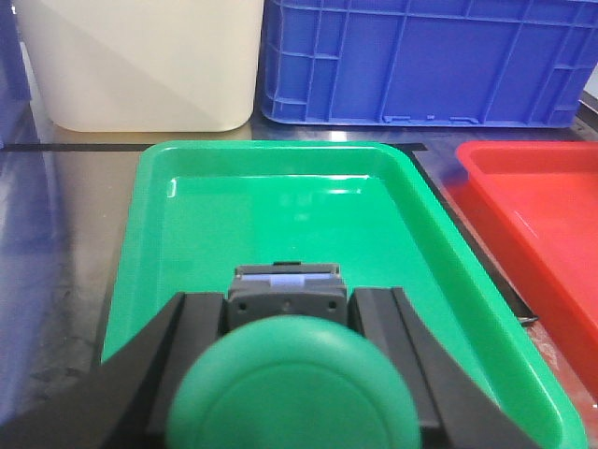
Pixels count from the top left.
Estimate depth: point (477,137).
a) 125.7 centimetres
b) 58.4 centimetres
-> b)
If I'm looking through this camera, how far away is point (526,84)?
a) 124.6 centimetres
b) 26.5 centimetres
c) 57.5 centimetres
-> c)
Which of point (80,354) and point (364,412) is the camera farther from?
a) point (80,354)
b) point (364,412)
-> a)
